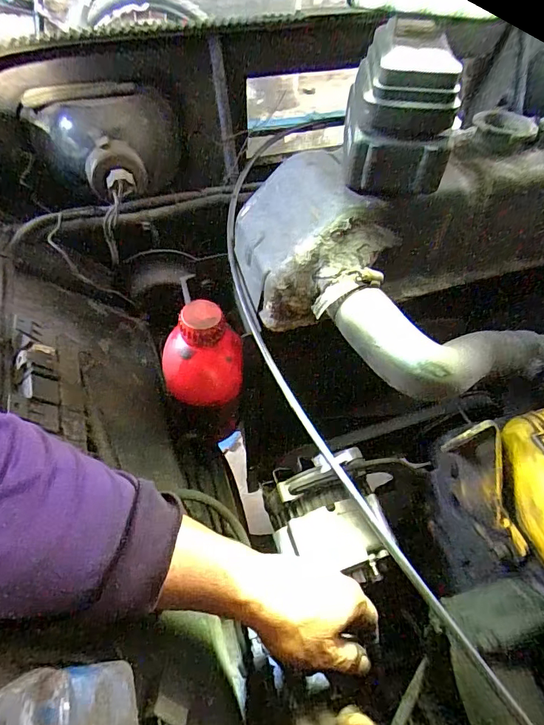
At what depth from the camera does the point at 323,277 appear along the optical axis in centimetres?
37.9

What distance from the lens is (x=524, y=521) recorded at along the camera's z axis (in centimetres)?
37.8

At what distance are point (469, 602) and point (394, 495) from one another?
0.507 ft

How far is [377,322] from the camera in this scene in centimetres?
36.1

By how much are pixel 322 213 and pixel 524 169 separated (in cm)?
20.3

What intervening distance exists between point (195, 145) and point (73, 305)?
26.7cm

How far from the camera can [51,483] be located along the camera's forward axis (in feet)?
0.803

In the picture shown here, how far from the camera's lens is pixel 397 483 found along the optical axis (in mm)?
533

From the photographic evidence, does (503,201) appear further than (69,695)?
Yes

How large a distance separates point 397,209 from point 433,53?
0.350 ft

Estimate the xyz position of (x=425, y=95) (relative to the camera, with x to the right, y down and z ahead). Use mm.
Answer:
(108, -188, 302)

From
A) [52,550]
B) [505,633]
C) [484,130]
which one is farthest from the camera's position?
[484,130]

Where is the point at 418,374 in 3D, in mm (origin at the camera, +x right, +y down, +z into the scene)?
(119, 10, 347)

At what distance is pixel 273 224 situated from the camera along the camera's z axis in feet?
1.341

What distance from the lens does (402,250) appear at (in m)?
0.408

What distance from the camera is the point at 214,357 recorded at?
16.97 inches

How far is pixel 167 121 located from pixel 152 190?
112 millimetres

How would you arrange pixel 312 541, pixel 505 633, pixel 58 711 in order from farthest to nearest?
pixel 312 541
pixel 505 633
pixel 58 711

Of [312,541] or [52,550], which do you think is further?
[312,541]

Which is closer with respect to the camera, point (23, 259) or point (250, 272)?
point (250, 272)

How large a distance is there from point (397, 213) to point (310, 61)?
29.7 centimetres

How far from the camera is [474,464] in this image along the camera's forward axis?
399 millimetres

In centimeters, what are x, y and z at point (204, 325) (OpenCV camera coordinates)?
(-6.5, -3.6, 41.2)
